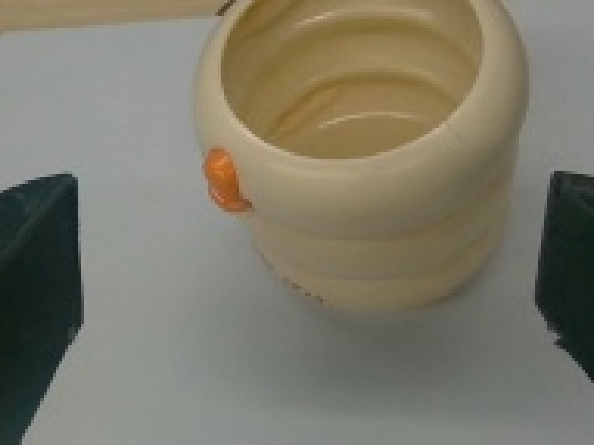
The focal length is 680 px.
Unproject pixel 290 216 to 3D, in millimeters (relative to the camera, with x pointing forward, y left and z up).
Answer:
(189, 2, 2)

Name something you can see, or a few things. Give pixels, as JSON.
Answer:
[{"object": "cup", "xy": [362, 141]}]

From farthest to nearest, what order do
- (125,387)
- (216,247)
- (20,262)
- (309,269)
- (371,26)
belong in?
(216,247), (125,387), (371,26), (309,269), (20,262)

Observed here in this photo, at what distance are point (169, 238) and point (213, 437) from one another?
87 millimetres

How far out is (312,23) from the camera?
238 mm

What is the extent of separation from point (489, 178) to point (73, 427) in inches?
7.18

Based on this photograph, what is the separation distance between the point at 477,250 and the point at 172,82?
181mm

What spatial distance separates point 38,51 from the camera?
0.36 metres

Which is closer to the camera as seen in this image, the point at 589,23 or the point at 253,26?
the point at 253,26

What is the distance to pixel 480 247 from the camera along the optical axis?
0.23 meters

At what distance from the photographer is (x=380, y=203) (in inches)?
7.04

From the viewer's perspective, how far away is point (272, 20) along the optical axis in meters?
0.23

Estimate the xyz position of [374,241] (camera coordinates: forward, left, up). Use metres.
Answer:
(0.191, -0.021, -0.005)

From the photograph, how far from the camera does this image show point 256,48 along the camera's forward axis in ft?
0.75

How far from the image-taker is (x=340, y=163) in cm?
17.9

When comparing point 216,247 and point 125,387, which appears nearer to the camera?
point 125,387

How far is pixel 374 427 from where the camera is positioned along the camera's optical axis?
0.24 metres

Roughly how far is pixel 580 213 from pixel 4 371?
7.3 cm
